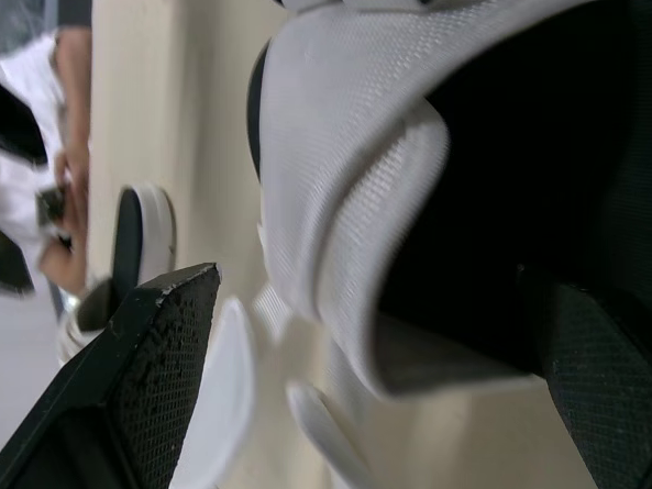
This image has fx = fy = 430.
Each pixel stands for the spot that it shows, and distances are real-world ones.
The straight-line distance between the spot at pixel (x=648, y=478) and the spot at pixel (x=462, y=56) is 6.9 cm.
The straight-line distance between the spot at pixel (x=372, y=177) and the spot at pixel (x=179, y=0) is 33.3 cm.
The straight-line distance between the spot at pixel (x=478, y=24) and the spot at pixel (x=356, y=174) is 3.1 cm.
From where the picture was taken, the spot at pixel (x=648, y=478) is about 6.0 cm away.
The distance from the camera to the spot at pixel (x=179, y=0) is 33.0 cm.
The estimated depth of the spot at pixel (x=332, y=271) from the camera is 8.3 cm.
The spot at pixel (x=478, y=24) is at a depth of 7.0 cm.
